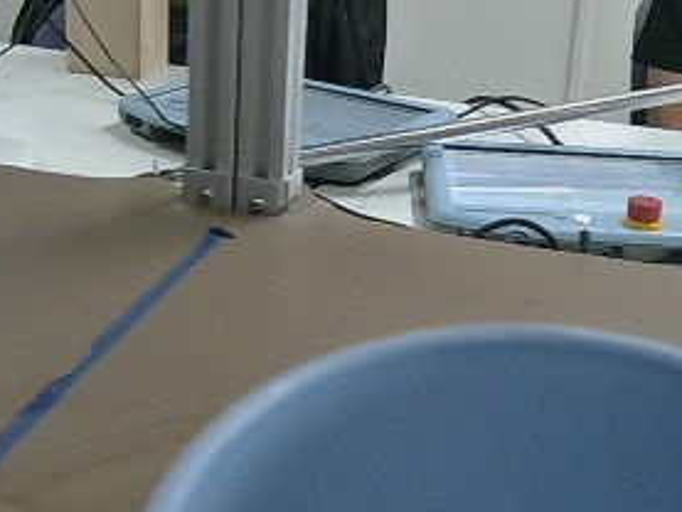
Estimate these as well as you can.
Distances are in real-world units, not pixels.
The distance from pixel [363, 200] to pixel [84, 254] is 418 millimeters.
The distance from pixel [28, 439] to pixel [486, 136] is 754 millimeters.
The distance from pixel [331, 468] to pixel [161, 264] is 452 millimeters.
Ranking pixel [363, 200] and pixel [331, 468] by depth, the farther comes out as pixel [363, 200].
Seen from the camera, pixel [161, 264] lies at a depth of 618 millimeters.
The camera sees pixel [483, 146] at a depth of 1099 millimeters.
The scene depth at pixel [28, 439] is 457 millimeters.
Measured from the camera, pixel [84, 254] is 626 millimeters away.
